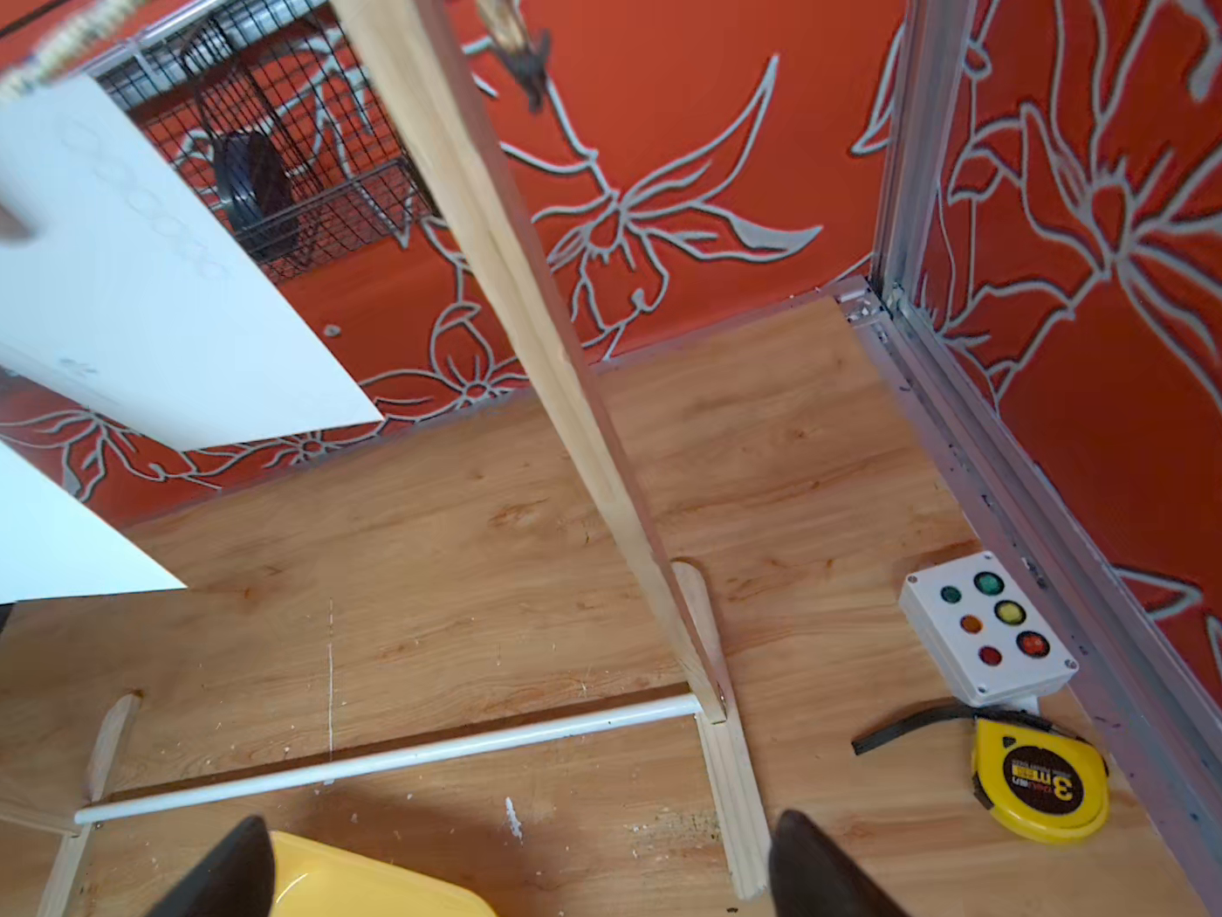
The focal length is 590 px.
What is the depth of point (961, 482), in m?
0.471
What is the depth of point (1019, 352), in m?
0.457
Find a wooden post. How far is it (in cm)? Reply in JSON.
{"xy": [406, 45], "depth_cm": 9.3}
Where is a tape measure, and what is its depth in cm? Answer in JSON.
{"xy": [1040, 773], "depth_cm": 34.0}
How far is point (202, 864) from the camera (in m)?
0.081
